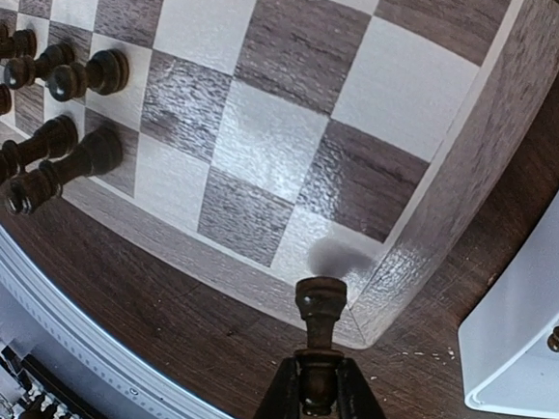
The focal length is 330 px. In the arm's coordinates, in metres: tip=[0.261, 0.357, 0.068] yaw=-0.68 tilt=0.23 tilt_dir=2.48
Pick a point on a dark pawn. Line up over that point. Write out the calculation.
Dark pawn: at (103, 74)
Going straight down, the gripper lands at: (318, 372)
Offset right in the image ≈ -0.074 m
Offset up in the image ≈ 0.090 m
Image right, in the arm's axes = (cos(yaw), sin(yaw)) = (cos(-0.68), sin(-0.68)) = (0.778, -0.629)
Image up, in the arm's axes = (-sin(yaw), cos(yaw)) = (0.629, 0.778)
Move = offset right × image right + offset up × image up = -0.074 × (0.778, -0.629) + 0.090 × (0.629, 0.778) = (-0.001, 0.117) m
Goal = tip + move = (0.261, 0.357) + (-0.001, 0.117) = (0.260, 0.474) m
Distance to move = √((-0.001)² + 0.117²) = 0.117 m
Lined up before moving (within 0.02 m)? 0.117 ≥ 0.02, so no
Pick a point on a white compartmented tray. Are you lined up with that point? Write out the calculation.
White compartmented tray: at (514, 376)
Going straight down, the gripper lands at: (318, 372)
Offset right in the image ≈ 0.089 m
Offset up in the image ≈ -0.045 m
Image right, in the arm's axes = (cos(yaw), sin(yaw)) = (cos(-0.68), sin(-0.68)) = (0.778, -0.629)
Image up, in the arm's axes = (-sin(yaw), cos(yaw)) = (0.629, 0.778)
Move = offset right × image right + offset up × image up = 0.089 × (0.778, -0.629) + (-0.045) × (0.629, 0.778) = (0.041, -0.091) m
Goal = tip + move = (0.261, 0.357) + (0.041, -0.091) = (0.302, 0.266) m
Distance to move = √(0.041² + (-0.091)²) = 0.100 m
Lined up (within 0.02 m)? 0.100 ≥ 0.02, so no
